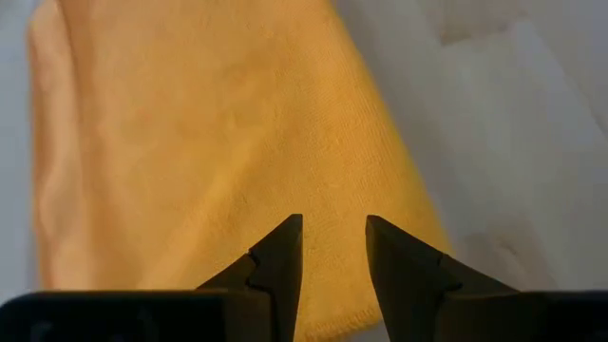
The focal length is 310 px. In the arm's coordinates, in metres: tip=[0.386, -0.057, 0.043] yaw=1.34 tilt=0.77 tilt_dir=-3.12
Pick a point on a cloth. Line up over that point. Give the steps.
Cloth: at (332, 220)
Going straight down, the gripper lands at: (346, 242)
Offset right in the image: about -0.005 m
Offset up in the image: about 0.010 m
Image right, in the arm's axes = (cos(yaw), sin(yaw)) = (cos(1.34), sin(1.34)) = (0.229, 0.973)
Image up, in the arm's axes = (-sin(yaw), cos(yaw)) = (-0.973, 0.229)
Move = offset right * image right + offset up * image up = -0.005 * (0.229, 0.973) + 0.010 * (-0.973, 0.229) = (-0.011, -0.003) m
Target = tip + move = (0.386, -0.057) + (-0.011, -0.003) = (0.375, -0.060) m
Distance to move = sqrt((-0.011)^2 + (-0.003)^2) = 0.011 m
Lined up to begin with (within 0.02 m)? 0.011 < 0.02, so yes
